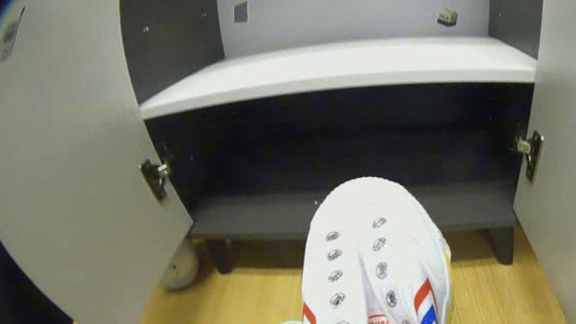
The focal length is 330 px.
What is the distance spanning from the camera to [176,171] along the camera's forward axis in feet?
1.576

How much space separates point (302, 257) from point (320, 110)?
1.034 feet

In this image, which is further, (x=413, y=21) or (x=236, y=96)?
(x=413, y=21)

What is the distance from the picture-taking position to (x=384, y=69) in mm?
296

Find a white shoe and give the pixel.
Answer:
[375,270]

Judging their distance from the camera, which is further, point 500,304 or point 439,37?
point 439,37

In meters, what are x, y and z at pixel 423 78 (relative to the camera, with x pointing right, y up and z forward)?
(0.122, 0.093, 0.277)

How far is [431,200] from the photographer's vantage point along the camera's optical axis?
397mm

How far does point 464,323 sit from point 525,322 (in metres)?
0.090

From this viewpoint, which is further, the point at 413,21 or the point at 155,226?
the point at 413,21

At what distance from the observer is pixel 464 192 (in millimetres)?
394

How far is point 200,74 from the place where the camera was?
0.526 m

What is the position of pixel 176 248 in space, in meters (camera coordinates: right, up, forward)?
(-0.169, -0.127, 0.427)

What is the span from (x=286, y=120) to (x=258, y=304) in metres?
0.394

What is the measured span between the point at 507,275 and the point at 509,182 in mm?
168

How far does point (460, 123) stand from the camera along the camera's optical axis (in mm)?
560

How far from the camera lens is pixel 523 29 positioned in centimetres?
29.4

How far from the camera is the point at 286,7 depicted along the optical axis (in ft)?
1.905

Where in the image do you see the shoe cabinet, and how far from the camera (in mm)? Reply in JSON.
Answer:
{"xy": [343, 72], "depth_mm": 311}
